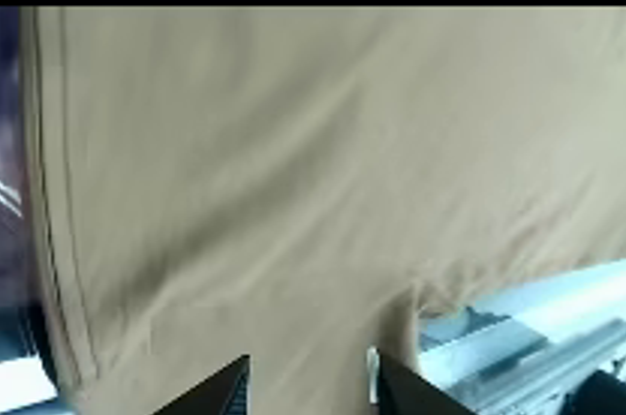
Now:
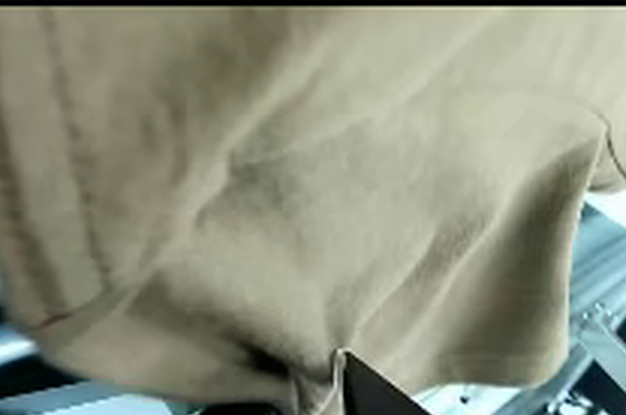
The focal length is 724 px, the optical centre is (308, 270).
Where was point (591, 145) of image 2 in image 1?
[410, 292]
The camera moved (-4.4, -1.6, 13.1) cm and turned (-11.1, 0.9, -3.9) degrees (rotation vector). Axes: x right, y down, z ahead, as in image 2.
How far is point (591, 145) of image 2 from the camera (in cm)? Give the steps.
Match in image 1: (410, 292)
Lens distortion: small
With the camera's turn undone = (410, 292) rotated by (11.1, -0.9, 3.9) degrees = (403, 158)
Parallax in x = 403 - 591 = -188 px
Pixels from centre = 403 - 308 = 95 px
Depth = (focal length · move right - pixels from centre · move ahead) / parallax = (724 · (-4.4) - 95 · 13.1) / (-188) = (-3185.6 - 1244.5) / (-188) = -4430.1 / (-188) = 23.6 cm
